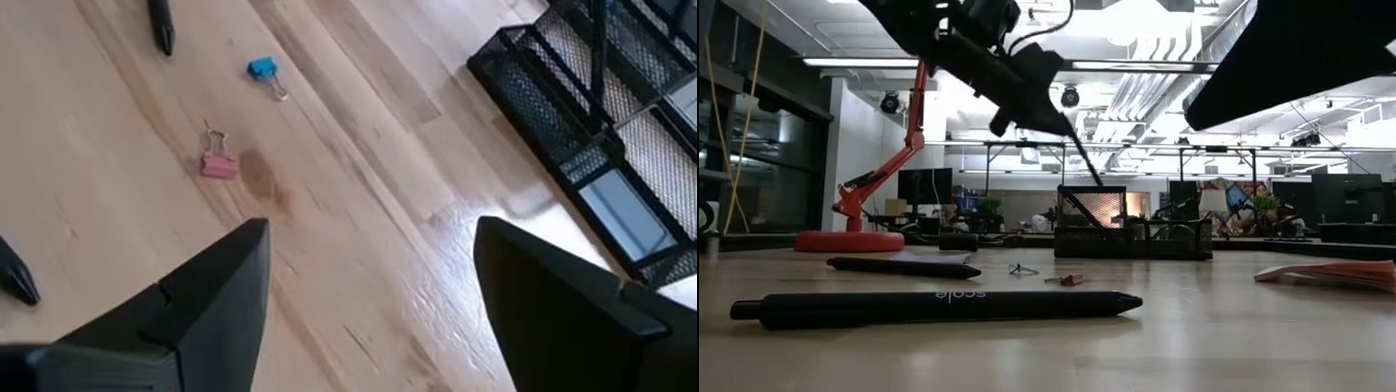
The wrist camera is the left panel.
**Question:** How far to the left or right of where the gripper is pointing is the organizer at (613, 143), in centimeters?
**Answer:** 20.3 cm right

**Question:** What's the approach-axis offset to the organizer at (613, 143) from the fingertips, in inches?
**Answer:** about 10.6 in

